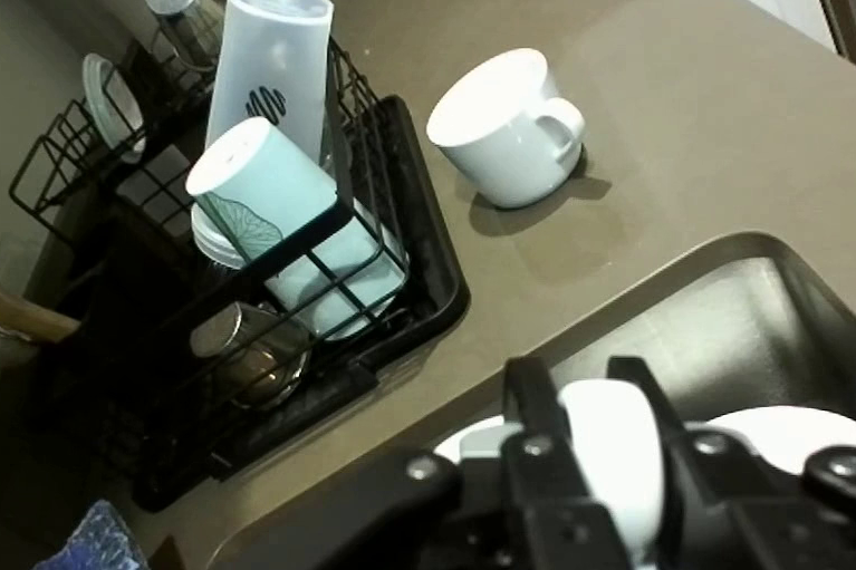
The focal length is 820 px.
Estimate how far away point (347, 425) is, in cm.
52.2
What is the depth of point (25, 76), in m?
0.96
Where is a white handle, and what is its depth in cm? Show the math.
Location: (560, 117)
Opposite edges: (548, 99), (576, 150)
Size in pixels = √((576 - 548)² + (150 - 99)²) = 58 px
Actual size ≈ 3.6 cm
Depth = focal length · actual size / size in pixels = 820 · 3.6 / 58 = 50.9 cm
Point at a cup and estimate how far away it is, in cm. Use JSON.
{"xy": [506, 128], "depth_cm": 51.1}
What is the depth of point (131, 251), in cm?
67.0
